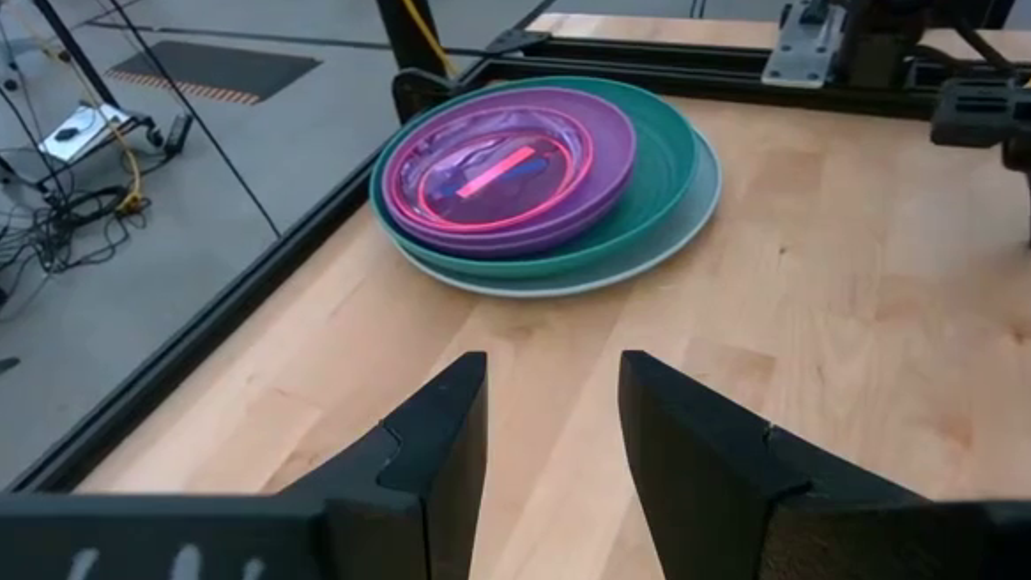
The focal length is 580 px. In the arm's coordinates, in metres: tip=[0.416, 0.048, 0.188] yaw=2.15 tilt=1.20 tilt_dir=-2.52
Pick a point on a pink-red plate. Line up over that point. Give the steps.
Pink-red plate: at (496, 172)
Where the gripper would land: below the picture
Error right in the picture ≈ -0.031 m
Error up in the picture ≈ 0.324 m
Picture right, in the arm's axes = (cos(yaw), sin(yaw)) = (cos(2.15), sin(2.15)) = (-0.547, 0.837)
Picture up, in the arm's axes = (-sin(yaw), cos(yaw)) = (-0.837, -0.547)
Move = error right × picture right + error up × picture up = -0.031 × (-0.547, 0.837) + 0.324 × (-0.837, -0.547) = (-0.254, -0.203) m
Target = tip + move = (0.416, 0.048) + (-0.254, -0.203) = (0.162, -0.155) m
Length of the move = √((-0.254)² + (-0.203)²) = 0.325 m
Lined up before moving (within 0.02 m)? 0.325 ≥ 0.02, so no
